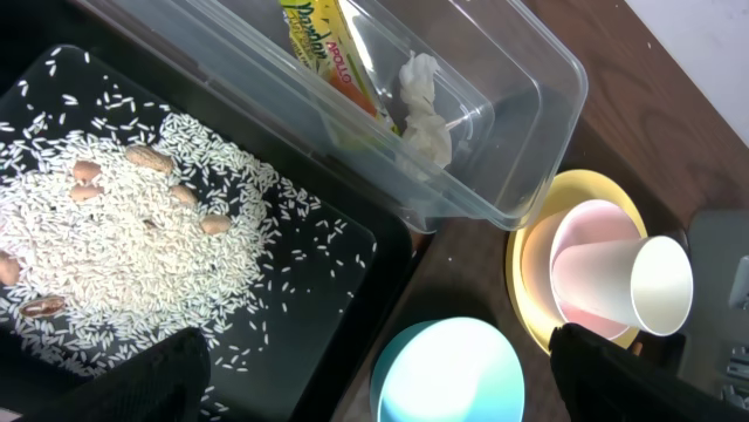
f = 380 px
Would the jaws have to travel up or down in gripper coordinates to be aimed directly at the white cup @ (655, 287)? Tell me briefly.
You'd move down.
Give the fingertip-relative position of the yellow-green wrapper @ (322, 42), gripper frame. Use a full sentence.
The move that takes the tool tip to the yellow-green wrapper @ (322, 42), in its own frame, is 1.6 inches to the left, 2.4 inches up and 8.9 inches forward.
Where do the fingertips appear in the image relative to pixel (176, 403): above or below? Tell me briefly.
In the image, the fingertips are above pixel (176, 403).
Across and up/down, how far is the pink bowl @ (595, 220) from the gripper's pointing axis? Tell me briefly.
Go 7.7 inches to the right and 3.3 inches down.
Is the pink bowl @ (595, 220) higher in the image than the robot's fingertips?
Yes.
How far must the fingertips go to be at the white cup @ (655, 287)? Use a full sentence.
The separation between the fingertips and the white cup @ (655, 287) measures 12.2 inches.
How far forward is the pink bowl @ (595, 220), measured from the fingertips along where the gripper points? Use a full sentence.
In the pointing direction, the distance still to close between the jaws and the pink bowl @ (595, 220) is 9.1 inches.
